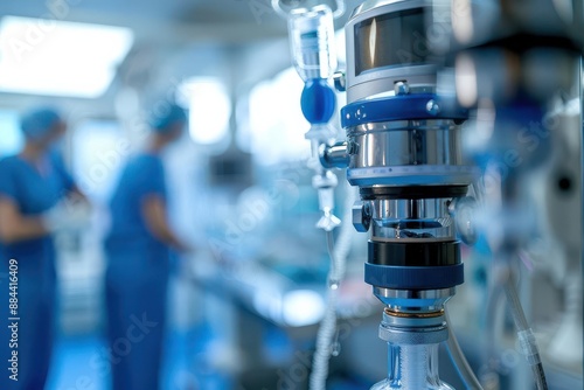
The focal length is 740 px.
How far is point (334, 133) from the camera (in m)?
2.556
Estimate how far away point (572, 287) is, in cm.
339.2
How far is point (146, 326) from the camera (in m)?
4.592
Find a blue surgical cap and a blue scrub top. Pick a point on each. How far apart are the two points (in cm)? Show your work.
Blue surgical cap: at (39, 122), depth ≈ 392.5 cm
Blue scrub top: at (132, 203), depth ≈ 449.4 cm
Gap across the image ≈ 57.9 cm
Depth gap = 449.4 - 392.5 = 56.9 cm
Distance = √(gap across the image² + depth gap²) = √(57.9² + 56.9²) = 81.2 cm
